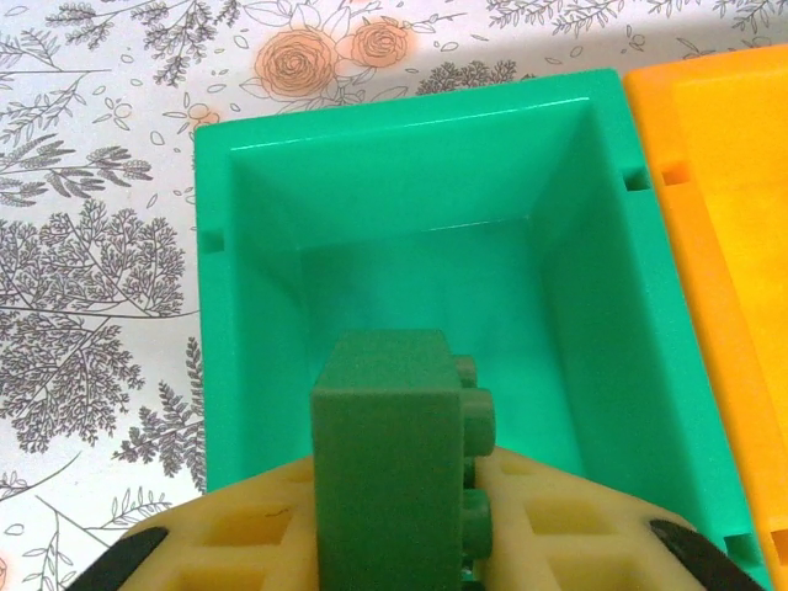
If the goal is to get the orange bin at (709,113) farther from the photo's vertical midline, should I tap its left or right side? left
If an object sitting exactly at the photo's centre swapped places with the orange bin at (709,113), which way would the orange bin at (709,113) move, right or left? left
